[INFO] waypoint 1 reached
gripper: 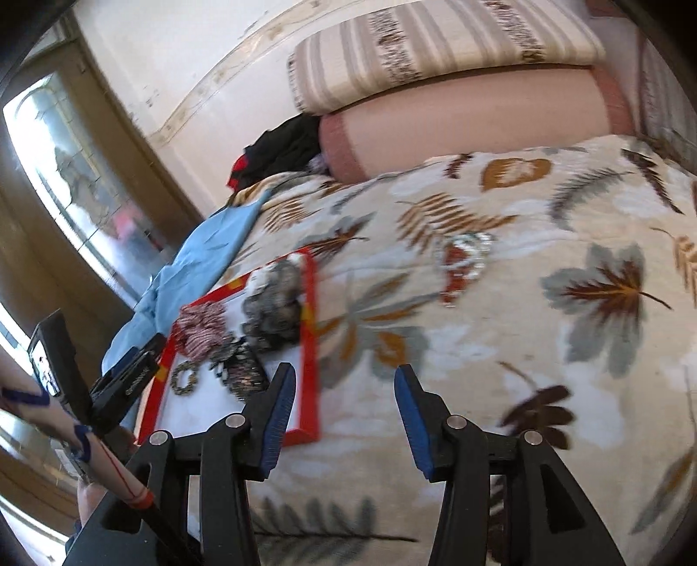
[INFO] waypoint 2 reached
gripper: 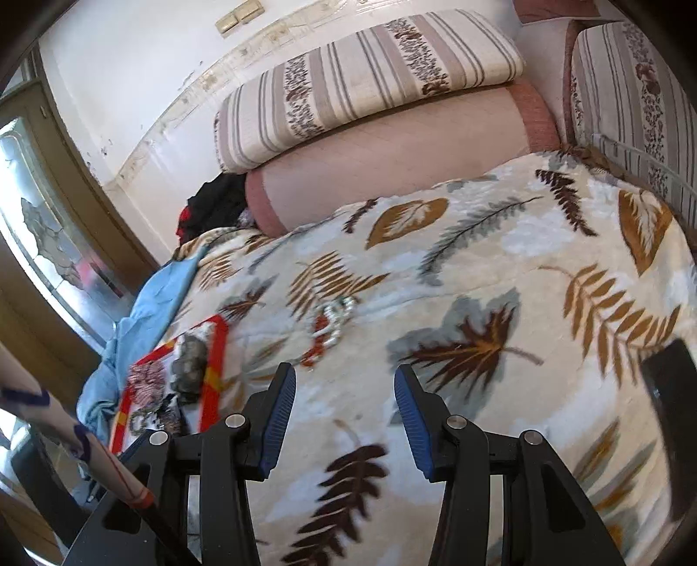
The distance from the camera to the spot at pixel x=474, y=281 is 0.275 metres.
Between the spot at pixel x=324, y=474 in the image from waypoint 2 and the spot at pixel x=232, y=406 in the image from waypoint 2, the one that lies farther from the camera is the spot at pixel x=232, y=406 in the image from waypoint 2.
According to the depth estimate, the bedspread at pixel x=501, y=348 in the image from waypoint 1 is 0.183 metres from the camera.
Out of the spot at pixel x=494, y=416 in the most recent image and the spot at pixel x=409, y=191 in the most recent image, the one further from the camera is the spot at pixel x=409, y=191 in the most recent image.
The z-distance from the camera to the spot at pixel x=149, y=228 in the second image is 1.121 metres.
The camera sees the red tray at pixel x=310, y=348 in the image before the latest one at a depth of 0.248 metres.
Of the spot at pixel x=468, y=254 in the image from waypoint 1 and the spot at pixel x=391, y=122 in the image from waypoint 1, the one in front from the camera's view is the spot at pixel x=468, y=254 in the image from waypoint 1.
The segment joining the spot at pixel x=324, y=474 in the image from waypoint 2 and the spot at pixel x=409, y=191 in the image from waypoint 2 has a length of 0.532 metres.
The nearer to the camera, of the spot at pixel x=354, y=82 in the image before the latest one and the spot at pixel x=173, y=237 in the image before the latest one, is the spot at pixel x=354, y=82 in the image before the latest one.
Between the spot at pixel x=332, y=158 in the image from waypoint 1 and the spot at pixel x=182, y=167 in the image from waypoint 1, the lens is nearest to the spot at pixel x=332, y=158 in the image from waypoint 1.
